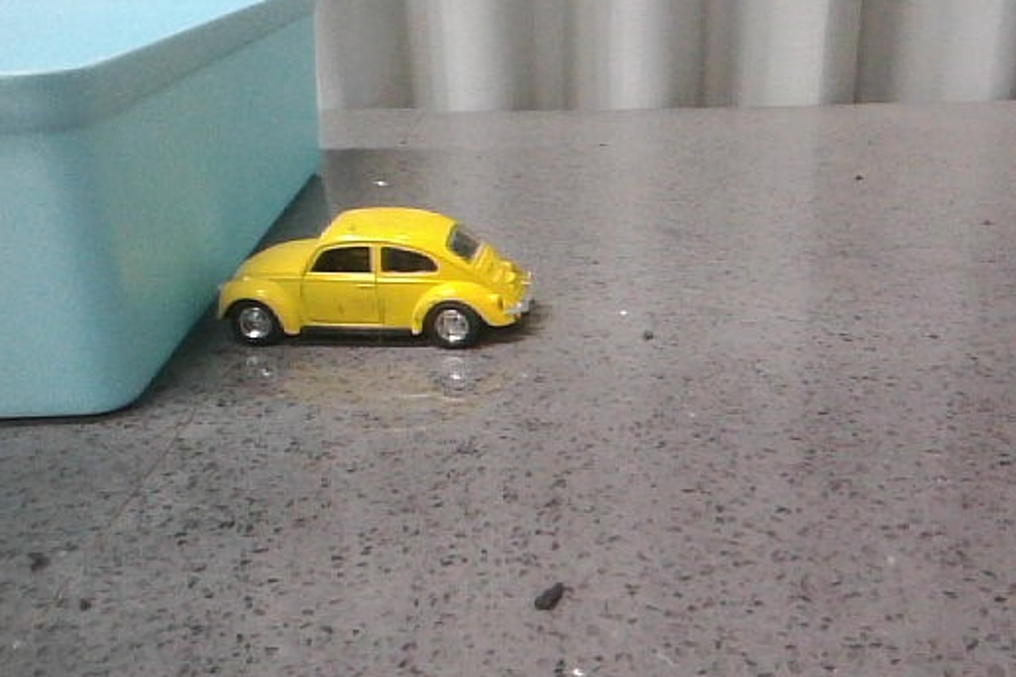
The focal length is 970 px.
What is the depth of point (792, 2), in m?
0.699
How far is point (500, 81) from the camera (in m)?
0.728
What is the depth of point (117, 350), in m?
0.283
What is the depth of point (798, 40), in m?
0.706
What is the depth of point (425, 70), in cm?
78.2
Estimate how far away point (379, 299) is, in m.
0.327
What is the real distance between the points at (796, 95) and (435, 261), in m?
0.468
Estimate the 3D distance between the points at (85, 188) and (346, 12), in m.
0.512
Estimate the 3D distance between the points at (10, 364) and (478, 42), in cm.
49.6
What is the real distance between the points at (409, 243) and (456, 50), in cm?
42.9
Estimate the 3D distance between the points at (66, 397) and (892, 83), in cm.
67.2
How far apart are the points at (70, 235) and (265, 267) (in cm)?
7.7
